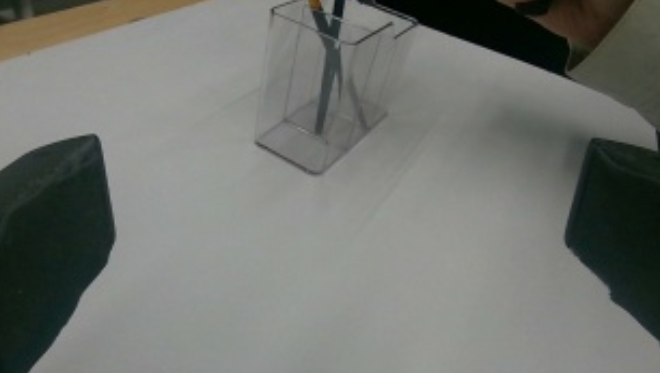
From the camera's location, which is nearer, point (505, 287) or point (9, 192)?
point (9, 192)

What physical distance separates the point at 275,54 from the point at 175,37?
0.674ft

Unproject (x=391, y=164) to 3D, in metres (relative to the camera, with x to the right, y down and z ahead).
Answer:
(0.047, -0.017, 0.364)

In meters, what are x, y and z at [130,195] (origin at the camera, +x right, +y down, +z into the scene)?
(-0.124, 0.005, 0.285)

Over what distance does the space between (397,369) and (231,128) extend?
21.4cm

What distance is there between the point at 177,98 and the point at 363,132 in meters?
0.153

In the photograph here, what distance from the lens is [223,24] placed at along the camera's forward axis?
0.498 m

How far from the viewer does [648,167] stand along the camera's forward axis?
0.242 feet

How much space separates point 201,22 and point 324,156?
26.3 cm

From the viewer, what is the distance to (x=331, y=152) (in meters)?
0.328

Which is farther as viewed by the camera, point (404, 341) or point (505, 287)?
point (505, 287)

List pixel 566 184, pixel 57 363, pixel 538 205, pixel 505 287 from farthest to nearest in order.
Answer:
pixel 566 184 > pixel 538 205 > pixel 505 287 > pixel 57 363

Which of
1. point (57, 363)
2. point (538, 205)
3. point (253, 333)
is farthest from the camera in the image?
point (538, 205)

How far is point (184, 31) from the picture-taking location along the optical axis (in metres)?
0.468

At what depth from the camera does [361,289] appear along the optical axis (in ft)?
0.879

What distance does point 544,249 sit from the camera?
326 mm

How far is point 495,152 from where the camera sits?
0.409 meters

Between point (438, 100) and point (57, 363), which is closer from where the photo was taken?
point (57, 363)

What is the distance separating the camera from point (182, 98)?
0.377 m

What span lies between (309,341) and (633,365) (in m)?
0.180

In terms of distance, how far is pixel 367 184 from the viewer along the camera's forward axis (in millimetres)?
342

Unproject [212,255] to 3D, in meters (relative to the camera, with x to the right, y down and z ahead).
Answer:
(-0.067, 0.039, 0.264)

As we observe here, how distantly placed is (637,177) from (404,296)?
208 mm
